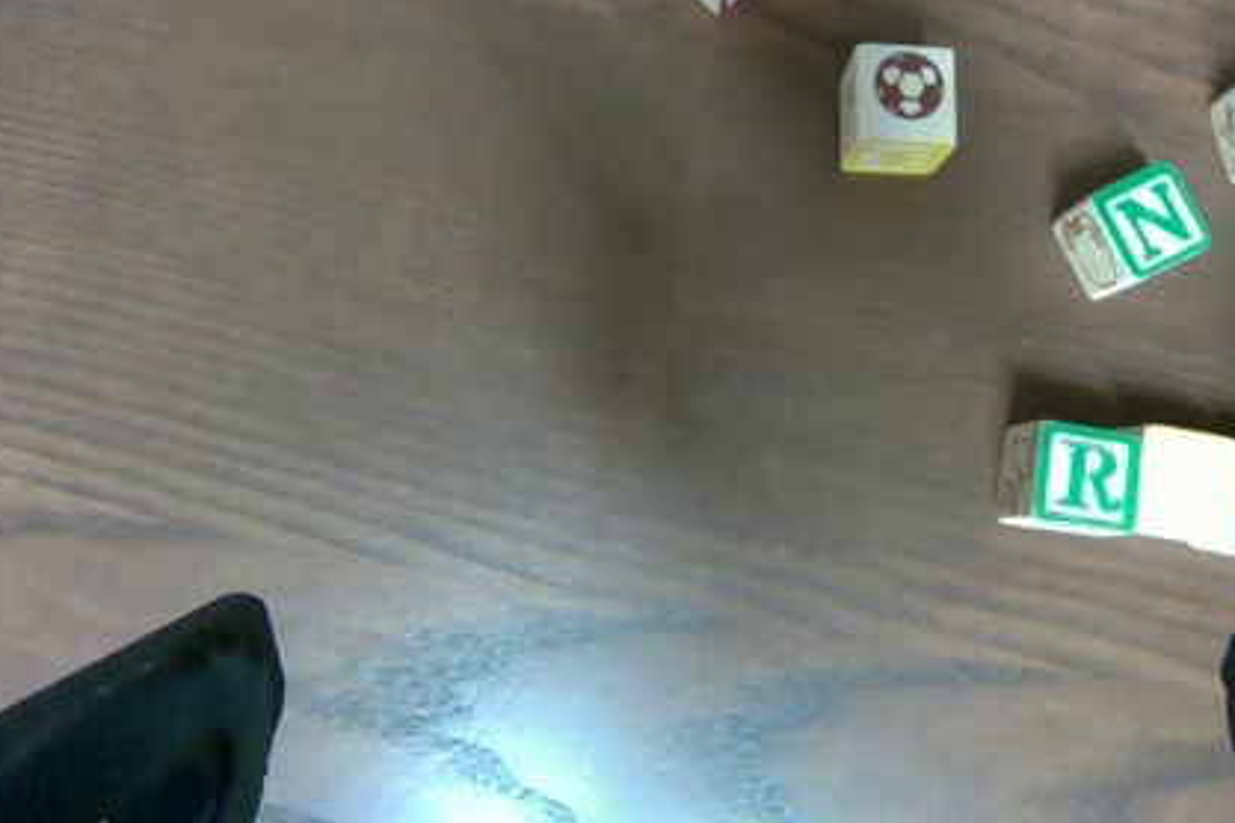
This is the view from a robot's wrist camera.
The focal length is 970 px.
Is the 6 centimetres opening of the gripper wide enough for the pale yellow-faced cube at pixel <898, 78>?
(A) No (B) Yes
(B) Yes
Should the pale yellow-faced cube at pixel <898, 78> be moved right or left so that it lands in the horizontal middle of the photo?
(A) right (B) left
(B) left
